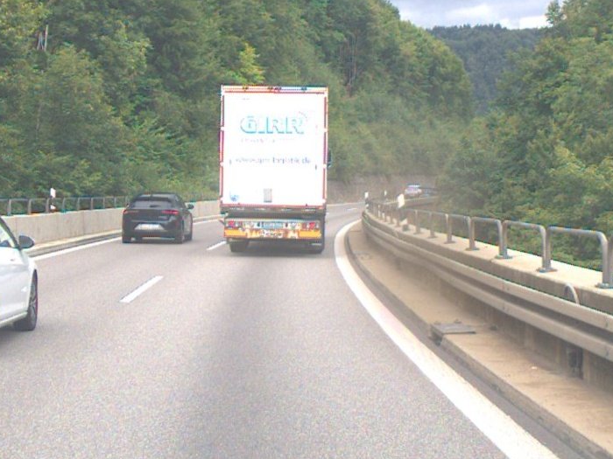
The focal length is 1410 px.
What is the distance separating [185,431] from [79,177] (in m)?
46.5

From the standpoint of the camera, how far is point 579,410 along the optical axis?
961cm

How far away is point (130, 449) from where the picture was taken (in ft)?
27.6

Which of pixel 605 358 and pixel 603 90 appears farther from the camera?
pixel 603 90

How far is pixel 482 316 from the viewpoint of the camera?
16446mm

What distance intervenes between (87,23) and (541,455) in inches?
2114

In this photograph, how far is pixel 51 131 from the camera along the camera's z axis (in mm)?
56239

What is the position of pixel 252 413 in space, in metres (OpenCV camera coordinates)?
(-0.38, 1.23, 9.88)

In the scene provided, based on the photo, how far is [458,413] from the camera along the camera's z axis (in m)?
10.1

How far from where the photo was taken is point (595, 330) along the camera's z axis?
10647 mm

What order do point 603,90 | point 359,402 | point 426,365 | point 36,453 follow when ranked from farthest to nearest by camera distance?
point 603,90, point 426,365, point 359,402, point 36,453

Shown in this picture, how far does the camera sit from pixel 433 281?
21.9 metres

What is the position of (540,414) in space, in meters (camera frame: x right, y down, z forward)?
(1.67, 1.26, 10.15)

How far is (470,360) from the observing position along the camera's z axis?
1336cm

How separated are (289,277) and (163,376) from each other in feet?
45.0

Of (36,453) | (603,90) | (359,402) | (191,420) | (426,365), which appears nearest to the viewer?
(36,453)

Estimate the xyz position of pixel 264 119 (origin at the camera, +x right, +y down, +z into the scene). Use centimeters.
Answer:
(-98, -245, 3289)

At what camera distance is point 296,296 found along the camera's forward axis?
21188mm

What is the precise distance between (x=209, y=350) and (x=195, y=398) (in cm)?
328

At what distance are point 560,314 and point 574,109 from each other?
62.5 metres

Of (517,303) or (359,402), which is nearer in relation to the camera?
(359,402)

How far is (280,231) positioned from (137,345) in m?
19.0

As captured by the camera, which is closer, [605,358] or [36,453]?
[36,453]
